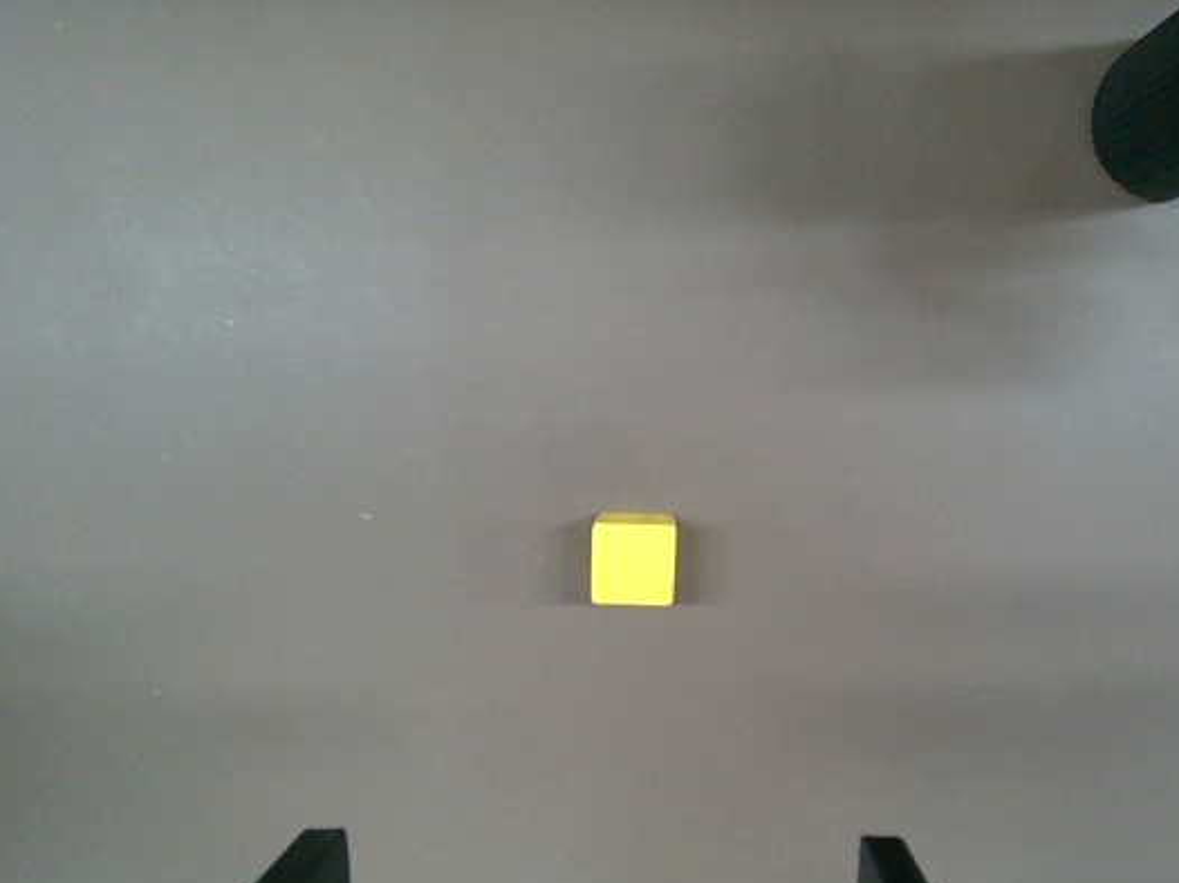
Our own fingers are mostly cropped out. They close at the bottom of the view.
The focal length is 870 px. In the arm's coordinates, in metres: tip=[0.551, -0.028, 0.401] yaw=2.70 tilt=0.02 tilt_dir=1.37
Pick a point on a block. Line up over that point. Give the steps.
Block: at (633, 563)
Going straight down, the gripper lands at: (641, 560)
Gap right in the picture ≈ -0.005 m
Gap up in the picture ≈ -0.001 m
Picture right, in the arm's axes = (cos(yaw), sin(yaw)) = (cos(2.70), sin(2.70)) = (-0.904, 0.427)
Picture up, in the arm's axes = (-sin(yaw), cos(yaw)) = (-0.427, -0.904)
Move = gap right × picture right + gap up × picture up = -0.005 × (-0.904, 0.427) + (-0.001) × (-0.427, -0.904) = (0.005, -0.001) m
Target = tip + move = (0.551, -0.028) + (0.005, -0.001) = (0.556, -0.029) m
Length of the move = √(0.005² + (-0.001)²) = 0.005 m
Lined up already (within 0.02 m)? 0.005 < 0.02, so yes
